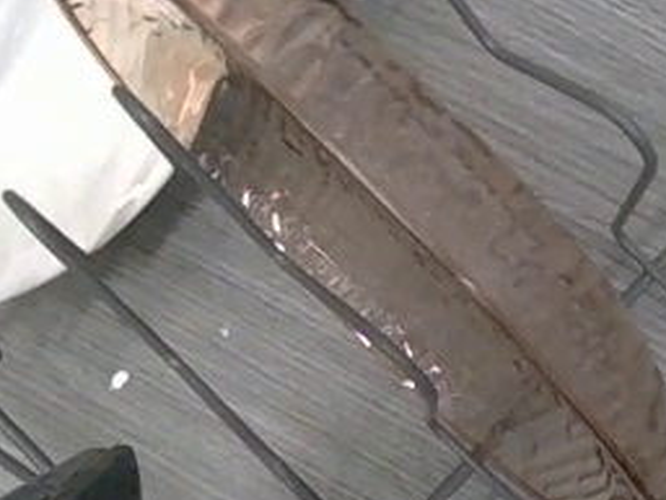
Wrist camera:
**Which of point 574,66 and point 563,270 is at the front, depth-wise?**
I'd say point 563,270.

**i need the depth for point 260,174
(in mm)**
It's roughly 289 millimetres from the lens.

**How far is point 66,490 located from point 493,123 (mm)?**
Around 189 millimetres.

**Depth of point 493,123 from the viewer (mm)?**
It's 290 millimetres away.

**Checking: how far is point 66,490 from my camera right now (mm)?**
That's 126 millimetres.

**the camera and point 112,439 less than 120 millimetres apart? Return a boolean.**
False

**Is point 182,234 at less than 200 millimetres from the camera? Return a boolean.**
False

